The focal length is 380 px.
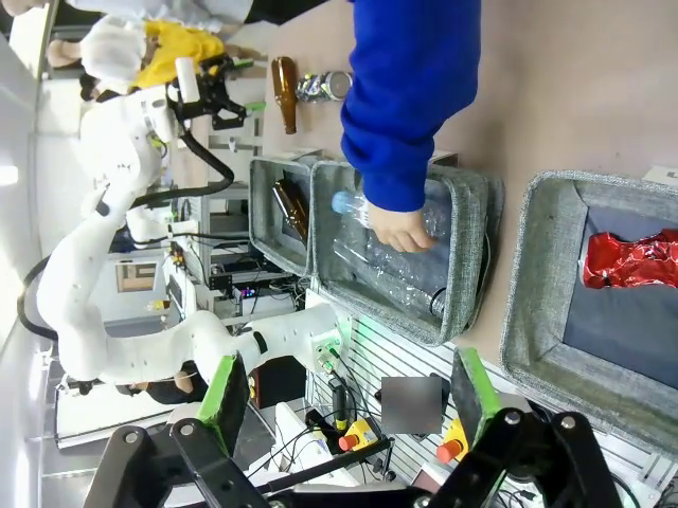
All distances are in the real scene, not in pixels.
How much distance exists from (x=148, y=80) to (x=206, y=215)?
2.938 feet

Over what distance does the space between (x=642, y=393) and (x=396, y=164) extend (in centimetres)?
36.4

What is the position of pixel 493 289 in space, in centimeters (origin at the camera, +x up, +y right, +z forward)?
(-3.7, 20.1, 47.6)

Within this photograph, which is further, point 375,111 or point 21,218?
point 21,218

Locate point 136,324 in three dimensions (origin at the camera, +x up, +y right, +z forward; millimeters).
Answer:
(-925, -2958, 5015)

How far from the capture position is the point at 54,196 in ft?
13.734

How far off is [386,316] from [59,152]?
548.4 centimetres

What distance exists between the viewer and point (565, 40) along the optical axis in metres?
0.336

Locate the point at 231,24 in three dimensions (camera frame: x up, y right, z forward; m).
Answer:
(0.758, -0.346, 1.039)

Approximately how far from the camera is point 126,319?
16.178 ft

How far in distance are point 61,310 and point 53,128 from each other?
5.186 metres

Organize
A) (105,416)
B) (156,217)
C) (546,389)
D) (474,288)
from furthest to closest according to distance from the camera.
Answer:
1. (105,416)
2. (156,217)
3. (474,288)
4. (546,389)

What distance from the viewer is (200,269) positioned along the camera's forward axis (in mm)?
2354

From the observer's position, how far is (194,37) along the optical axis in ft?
6.421

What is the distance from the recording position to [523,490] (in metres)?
0.556

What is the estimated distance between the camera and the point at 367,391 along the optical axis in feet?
3.161

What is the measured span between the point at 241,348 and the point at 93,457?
10.036 feet

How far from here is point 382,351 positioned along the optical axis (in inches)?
35.52

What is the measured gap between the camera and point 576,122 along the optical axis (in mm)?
350

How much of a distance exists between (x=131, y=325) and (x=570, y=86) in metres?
5.781

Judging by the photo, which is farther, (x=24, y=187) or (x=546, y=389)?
(x=24, y=187)

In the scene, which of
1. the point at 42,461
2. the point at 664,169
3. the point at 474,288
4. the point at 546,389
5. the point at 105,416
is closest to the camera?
the point at 664,169

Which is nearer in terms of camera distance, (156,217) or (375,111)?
(375,111)
